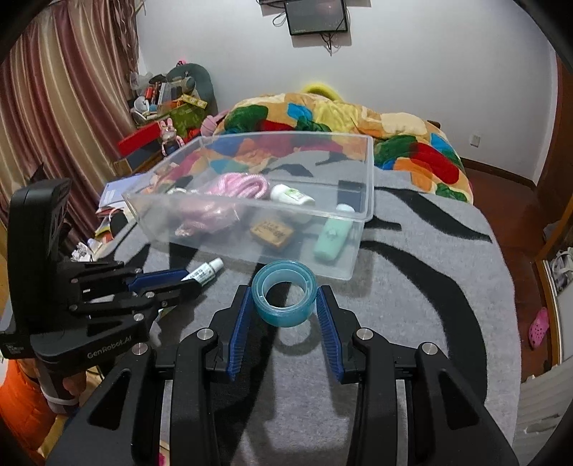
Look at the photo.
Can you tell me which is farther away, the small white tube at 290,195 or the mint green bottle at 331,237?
the small white tube
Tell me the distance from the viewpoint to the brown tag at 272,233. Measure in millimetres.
167 millimetres
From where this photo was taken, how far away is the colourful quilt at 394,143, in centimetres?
57.6 centimetres
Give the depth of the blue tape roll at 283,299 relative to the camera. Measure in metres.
0.173 metres
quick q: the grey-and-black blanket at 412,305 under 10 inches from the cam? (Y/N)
Y
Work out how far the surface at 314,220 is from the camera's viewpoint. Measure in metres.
0.144 metres
